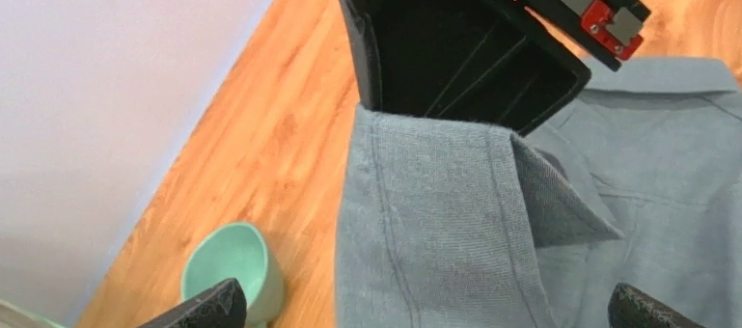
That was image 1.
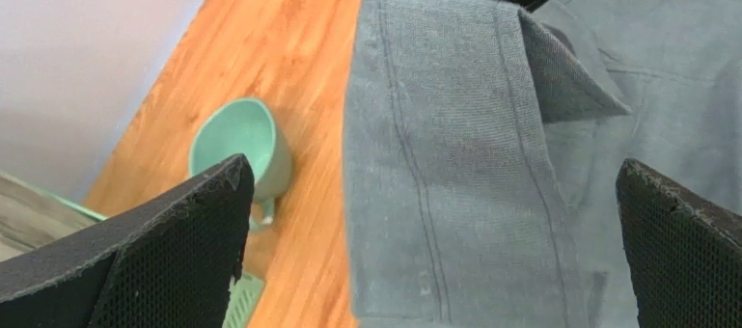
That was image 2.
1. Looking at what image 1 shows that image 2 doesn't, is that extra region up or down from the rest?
Up.
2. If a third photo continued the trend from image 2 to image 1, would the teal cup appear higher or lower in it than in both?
Lower.
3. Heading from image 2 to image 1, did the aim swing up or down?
Up.
